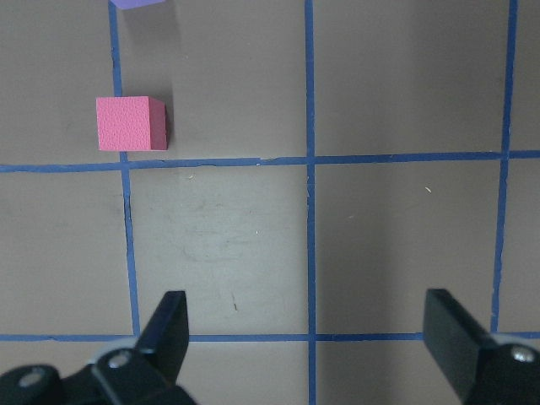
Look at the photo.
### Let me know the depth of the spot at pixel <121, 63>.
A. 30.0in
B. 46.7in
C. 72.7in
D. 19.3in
D

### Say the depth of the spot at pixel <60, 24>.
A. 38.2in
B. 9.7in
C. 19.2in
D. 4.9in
C

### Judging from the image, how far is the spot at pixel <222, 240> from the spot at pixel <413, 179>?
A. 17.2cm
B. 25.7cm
B

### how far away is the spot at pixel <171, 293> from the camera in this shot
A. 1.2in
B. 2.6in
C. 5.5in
C

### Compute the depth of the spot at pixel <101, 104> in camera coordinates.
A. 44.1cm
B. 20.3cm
A

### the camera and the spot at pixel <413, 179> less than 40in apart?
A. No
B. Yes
B

